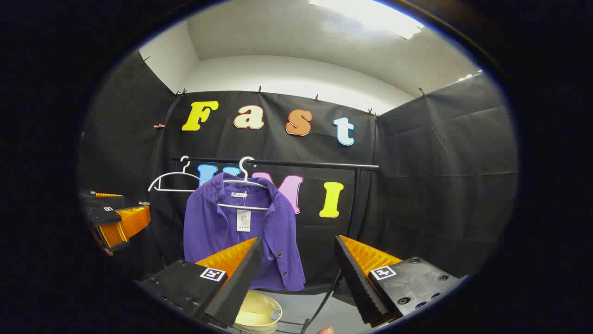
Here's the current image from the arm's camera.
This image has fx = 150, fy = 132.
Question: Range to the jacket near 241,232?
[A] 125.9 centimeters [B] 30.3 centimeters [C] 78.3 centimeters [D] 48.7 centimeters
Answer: D

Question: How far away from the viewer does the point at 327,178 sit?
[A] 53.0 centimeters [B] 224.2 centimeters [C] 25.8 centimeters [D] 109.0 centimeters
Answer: D

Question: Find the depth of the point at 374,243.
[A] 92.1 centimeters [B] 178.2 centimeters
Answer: A

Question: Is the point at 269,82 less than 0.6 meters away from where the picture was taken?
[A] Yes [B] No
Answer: B

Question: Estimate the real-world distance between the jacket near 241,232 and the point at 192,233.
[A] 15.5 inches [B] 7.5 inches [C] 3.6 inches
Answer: B

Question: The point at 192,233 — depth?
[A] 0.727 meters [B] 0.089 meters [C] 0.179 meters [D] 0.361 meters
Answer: D

